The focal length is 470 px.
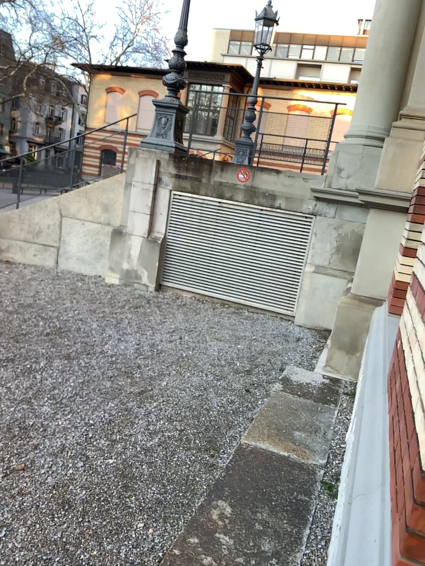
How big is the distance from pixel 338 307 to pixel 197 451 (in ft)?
7.99

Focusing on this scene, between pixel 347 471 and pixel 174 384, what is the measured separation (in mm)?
2515

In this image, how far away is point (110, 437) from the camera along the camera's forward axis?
3127mm

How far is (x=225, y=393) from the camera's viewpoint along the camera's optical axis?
4156 millimetres

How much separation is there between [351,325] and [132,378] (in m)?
2.28

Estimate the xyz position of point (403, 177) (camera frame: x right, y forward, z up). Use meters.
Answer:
(1.84, 4.55, 0.96)

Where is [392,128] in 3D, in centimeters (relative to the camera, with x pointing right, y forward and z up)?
(177, 466, 146)

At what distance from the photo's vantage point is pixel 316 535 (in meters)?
2.46

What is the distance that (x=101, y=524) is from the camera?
7.72 feet

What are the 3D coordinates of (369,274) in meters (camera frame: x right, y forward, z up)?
(1.62, 4.84, 0.03)

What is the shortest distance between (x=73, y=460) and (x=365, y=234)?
3518 mm

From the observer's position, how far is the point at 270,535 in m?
2.41

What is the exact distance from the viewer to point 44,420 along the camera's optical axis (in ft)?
10.6

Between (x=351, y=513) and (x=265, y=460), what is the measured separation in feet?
5.40

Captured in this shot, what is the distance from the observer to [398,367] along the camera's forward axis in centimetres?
225

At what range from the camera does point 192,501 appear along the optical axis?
8.59 ft

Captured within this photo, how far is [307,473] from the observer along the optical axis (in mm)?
3029

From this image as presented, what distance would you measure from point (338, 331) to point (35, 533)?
11.5 ft
